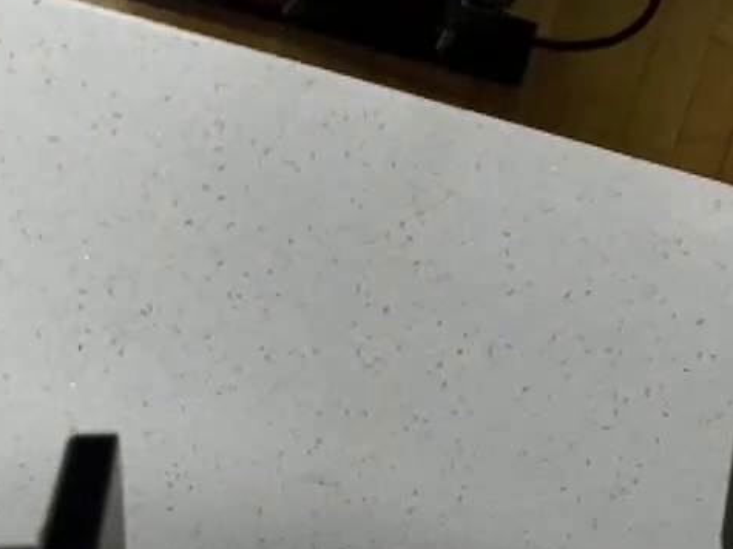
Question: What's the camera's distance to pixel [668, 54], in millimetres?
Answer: About 1377 millimetres from the camera.

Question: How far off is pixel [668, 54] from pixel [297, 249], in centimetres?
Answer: roughly 102.2 centimetres

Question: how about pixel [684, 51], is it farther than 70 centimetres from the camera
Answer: Yes

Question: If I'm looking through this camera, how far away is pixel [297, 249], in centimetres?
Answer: Roughly 45.5 centimetres from the viewpoint.

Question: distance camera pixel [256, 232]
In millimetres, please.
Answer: Pixel [256, 232] sits about 453 millimetres away.

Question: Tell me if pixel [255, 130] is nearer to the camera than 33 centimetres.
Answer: No

